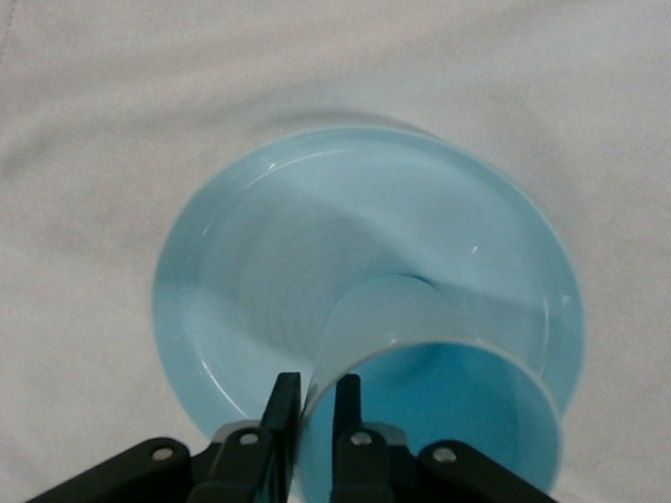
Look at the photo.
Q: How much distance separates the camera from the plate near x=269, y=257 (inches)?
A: 8.5 inches
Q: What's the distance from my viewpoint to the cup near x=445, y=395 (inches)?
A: 8.1 inches
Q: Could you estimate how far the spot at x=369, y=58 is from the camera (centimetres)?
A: 18.7 centimetres
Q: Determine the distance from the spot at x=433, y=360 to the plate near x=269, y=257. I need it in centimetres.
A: 8.6 centimetres
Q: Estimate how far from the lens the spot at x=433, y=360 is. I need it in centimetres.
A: 21.9 centimetres
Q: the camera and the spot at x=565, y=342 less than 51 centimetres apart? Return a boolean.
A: true
